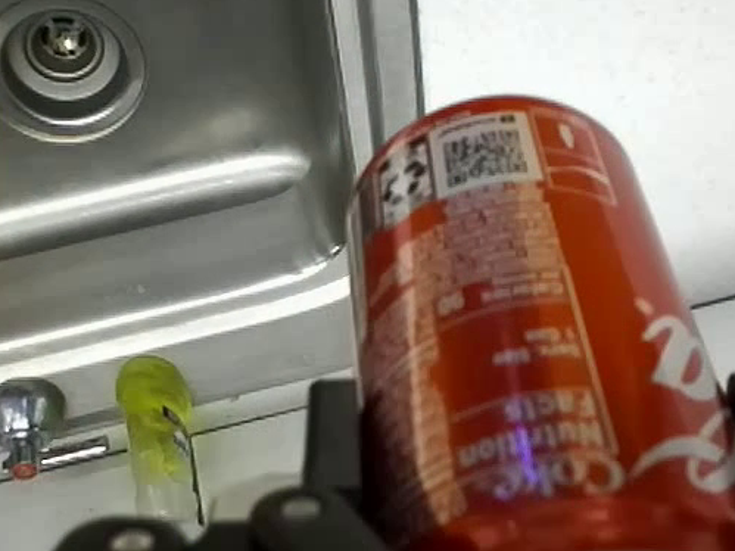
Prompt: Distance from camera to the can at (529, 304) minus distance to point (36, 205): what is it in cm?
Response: -64.3 cm

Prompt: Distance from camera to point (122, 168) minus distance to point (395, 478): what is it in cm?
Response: 65.4 cm

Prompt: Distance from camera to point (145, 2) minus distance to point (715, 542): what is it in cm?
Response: 60.2 cm

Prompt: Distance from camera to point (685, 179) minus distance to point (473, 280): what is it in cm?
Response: 63.5 cm

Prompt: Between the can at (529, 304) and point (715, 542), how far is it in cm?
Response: 4.1 cm

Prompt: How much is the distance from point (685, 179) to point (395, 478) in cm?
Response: 69.5 cm

